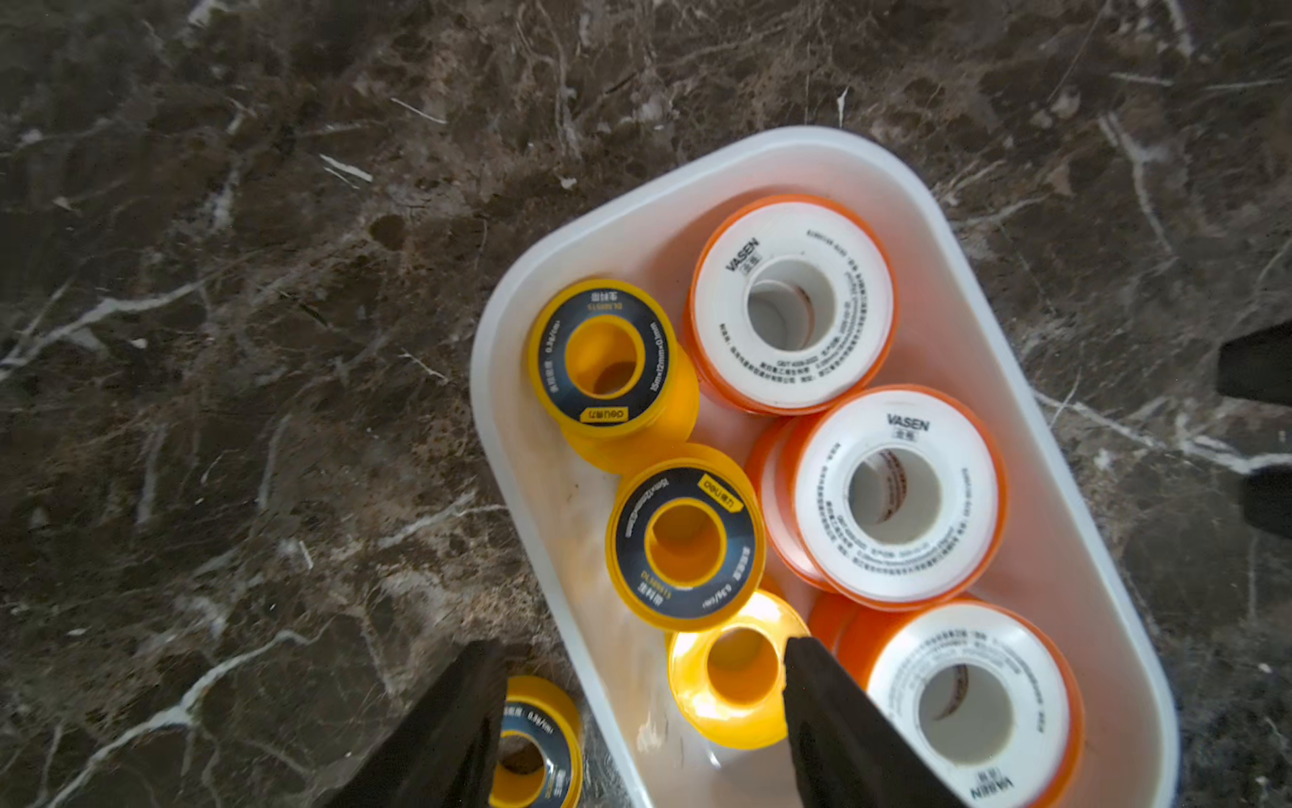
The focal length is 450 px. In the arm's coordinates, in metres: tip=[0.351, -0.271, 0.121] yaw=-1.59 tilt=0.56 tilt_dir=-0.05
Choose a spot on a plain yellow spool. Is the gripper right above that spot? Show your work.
Plain yellow spool: at (607, 363)
Spot straight below the gripper: (637, 573)
Gap right in the image ≈ -0.011 m
Gap up in the image ≈ 0.071 m
Image right, in the arm's axes = (cos(yaw), sin(yaw)) = (cos(-1.59), sin(-1.59)) = (-0.019, -1.000)
Image up, in the arm's axes = (-sin(yaw), cos(yaw)) = (1.000, -0.019)
Move = gap right × image right + gap up × image up = -0.011 × (-0.019, -1.000) + 0.071 × (1.000, -0.019) = (0.071, 0.010) m
Target = tip + move = (0.351, -0.271) + (0.071, 0.010) = (0.422, -0.261) m
Distance to move = √(0.071² + 0.010²) = 0.072 m
Lined up (within 0.02 m)? 0.072 ≥ 0.02, so no
